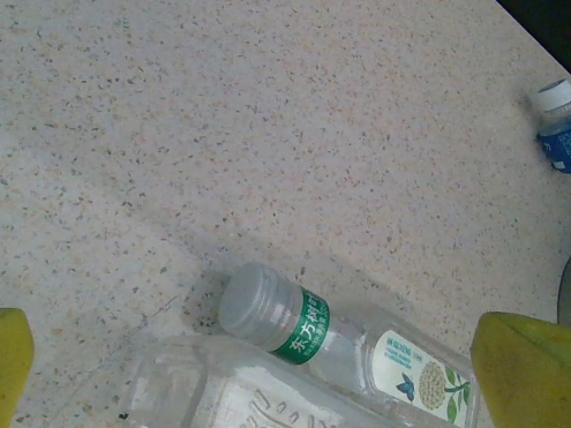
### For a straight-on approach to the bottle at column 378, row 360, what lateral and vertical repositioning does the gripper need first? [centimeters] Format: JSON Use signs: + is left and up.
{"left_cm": -6.8, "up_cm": -12.4}

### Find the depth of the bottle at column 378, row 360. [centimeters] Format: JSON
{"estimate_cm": 23.5}

